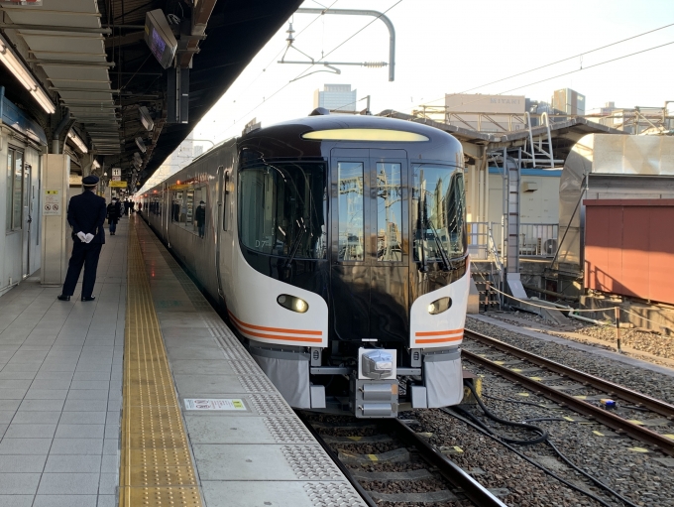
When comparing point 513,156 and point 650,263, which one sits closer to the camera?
point 650,263

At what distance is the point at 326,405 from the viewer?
665 cm

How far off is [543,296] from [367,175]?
16147 mm

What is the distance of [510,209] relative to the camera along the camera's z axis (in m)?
20.0

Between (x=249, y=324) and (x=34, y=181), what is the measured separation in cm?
843

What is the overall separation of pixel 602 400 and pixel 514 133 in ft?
57.7

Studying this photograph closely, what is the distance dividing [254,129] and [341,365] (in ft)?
8.55

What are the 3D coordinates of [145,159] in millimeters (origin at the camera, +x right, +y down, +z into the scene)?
(-9851, -4836, 36281)

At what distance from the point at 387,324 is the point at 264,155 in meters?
2.06

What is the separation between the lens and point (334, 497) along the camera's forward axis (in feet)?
11.9

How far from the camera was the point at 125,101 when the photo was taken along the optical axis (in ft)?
53.1

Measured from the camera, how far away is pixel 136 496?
3.48m

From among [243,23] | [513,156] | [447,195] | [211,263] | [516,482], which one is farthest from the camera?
[513,156]

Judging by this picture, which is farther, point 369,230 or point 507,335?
point 507,335

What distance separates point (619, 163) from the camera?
834 inches

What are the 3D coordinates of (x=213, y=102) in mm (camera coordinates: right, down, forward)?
(-3185, -3889, 18234)

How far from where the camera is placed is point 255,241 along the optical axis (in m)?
7.00

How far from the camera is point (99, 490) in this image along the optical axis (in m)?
3.57

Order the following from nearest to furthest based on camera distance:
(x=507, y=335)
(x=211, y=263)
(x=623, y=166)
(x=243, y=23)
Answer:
1. (x=211, y=263)
2. (x=243, y=23)
3. (x=507, y=335)
4. (x=623, y=166)

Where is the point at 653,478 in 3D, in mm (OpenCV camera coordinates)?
(2783, 1977, 6207)

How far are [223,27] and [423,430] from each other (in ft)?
24.6

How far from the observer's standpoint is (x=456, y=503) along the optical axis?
5383mm

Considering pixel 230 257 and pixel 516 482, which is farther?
pixel 230 257
